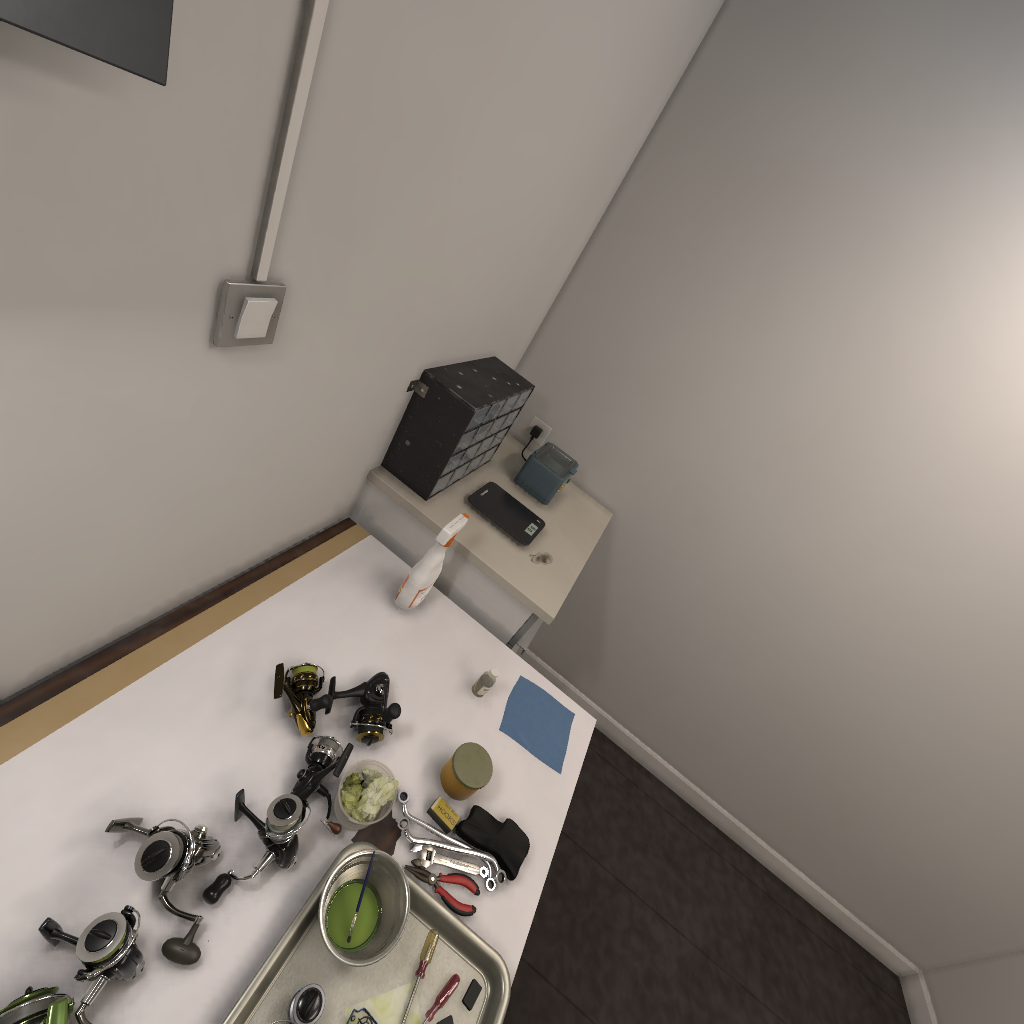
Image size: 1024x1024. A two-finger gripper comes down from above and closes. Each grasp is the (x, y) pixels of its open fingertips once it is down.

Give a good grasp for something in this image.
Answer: [[255, 818], [303, 829]]

